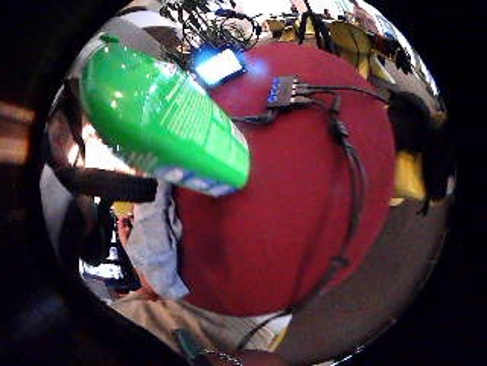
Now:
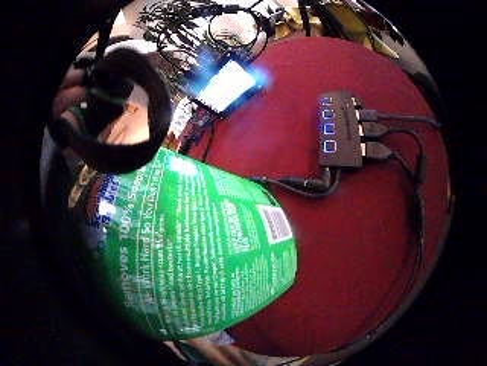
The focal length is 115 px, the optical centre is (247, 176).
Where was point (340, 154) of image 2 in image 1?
[278, 102]
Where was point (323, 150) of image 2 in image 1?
[269, 100]
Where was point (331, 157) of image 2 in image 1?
[272, 103]
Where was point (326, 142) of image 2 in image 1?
[271, 97]
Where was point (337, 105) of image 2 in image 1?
[283, 81]
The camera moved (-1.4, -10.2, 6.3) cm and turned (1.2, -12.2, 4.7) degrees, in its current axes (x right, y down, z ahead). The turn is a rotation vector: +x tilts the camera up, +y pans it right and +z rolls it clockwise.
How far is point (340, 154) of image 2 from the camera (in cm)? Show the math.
Match in image 1: (278, 102)
Lens distortion: too large to triangulate
Estimated depth ≈ 8.8 cm
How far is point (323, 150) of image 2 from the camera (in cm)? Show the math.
Match in image 1: (269, 100)
Lens distortion: too large to triangulate
Estimated depth ≈ 10.0 cm
